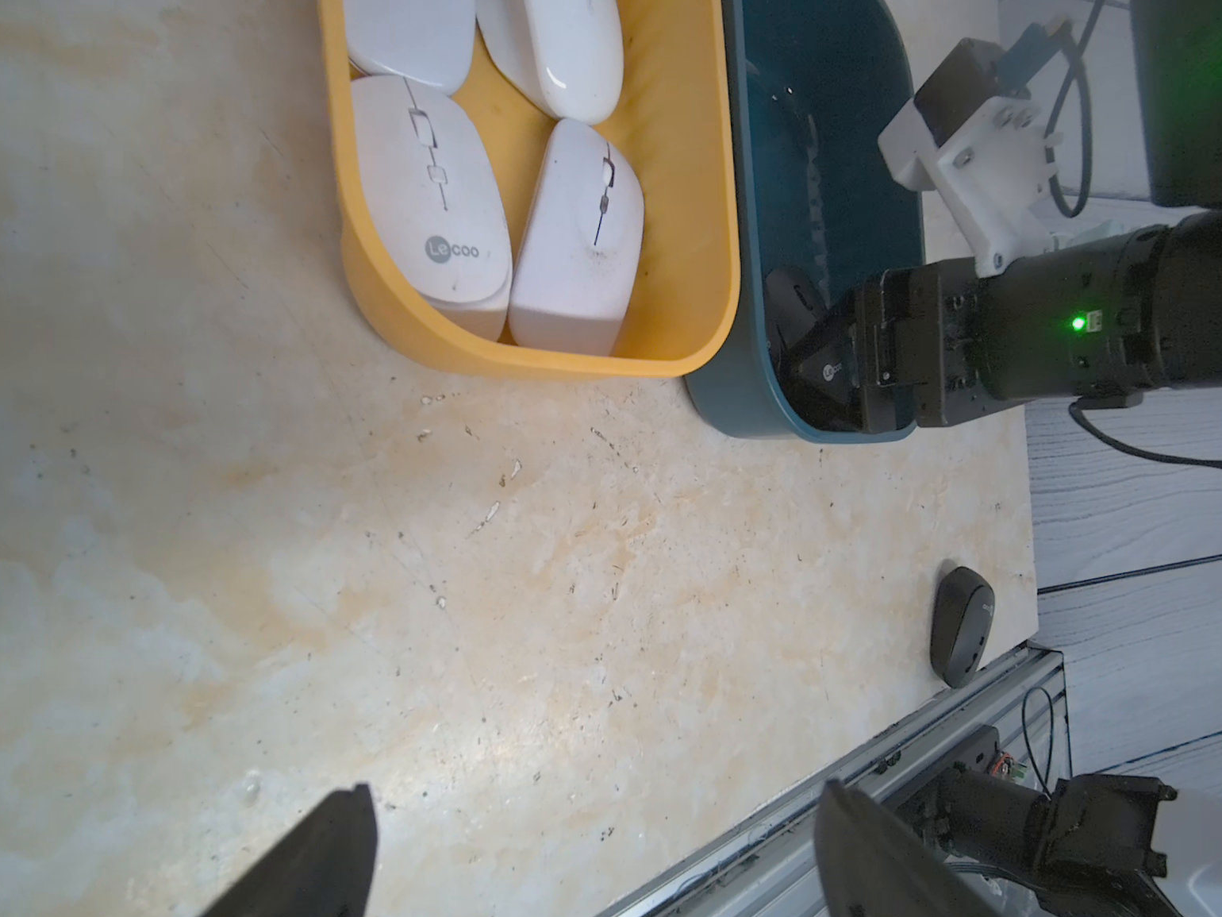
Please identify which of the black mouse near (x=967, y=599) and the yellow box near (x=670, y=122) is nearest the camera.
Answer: The yellow box
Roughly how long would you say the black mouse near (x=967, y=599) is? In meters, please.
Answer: Approx. 0.094 meters
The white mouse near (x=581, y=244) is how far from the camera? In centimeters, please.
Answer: Approx. 23.2 centimeters
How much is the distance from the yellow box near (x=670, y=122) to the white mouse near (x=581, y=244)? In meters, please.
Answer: Approx. 0.077 meters
